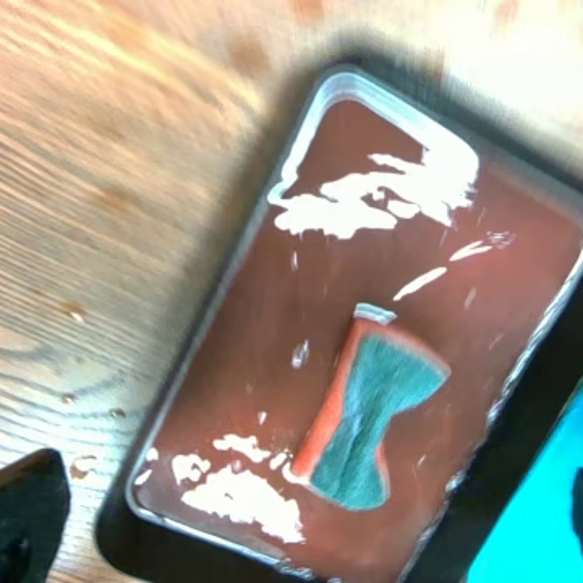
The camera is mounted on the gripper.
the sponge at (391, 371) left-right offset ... right by 3.5 cm
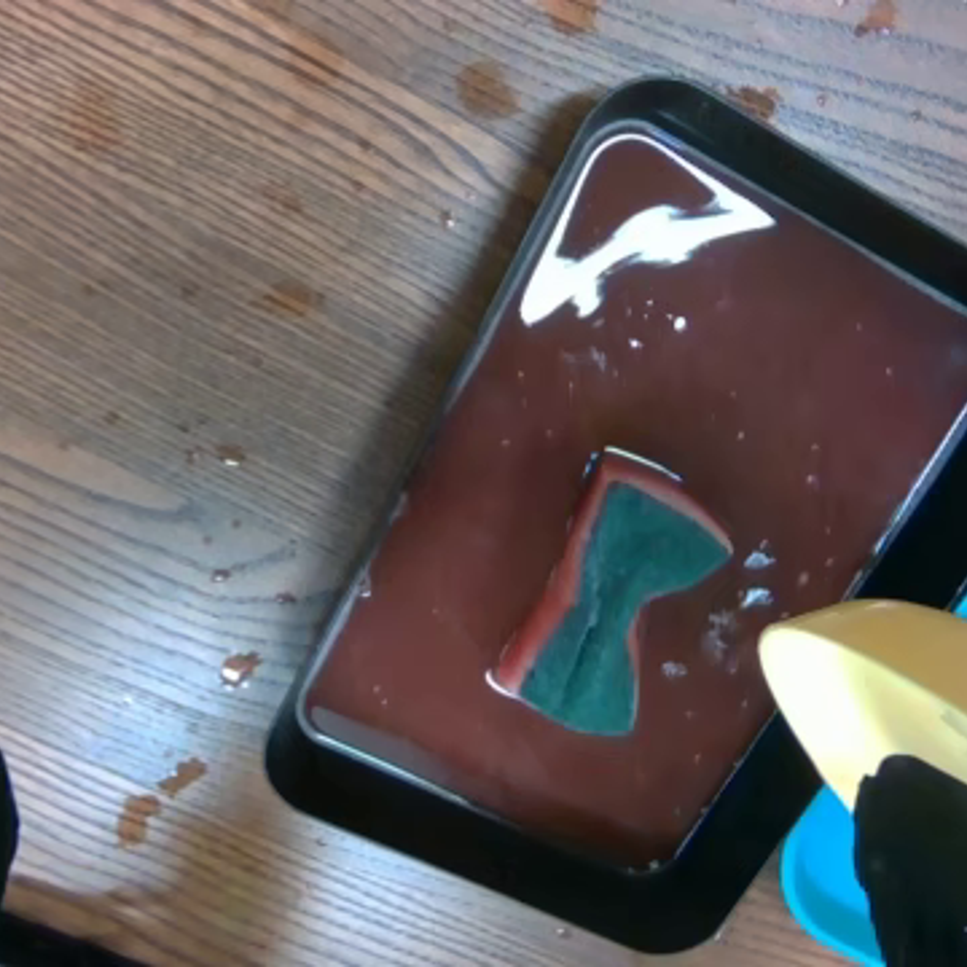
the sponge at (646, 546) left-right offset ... right by 7.3 cm
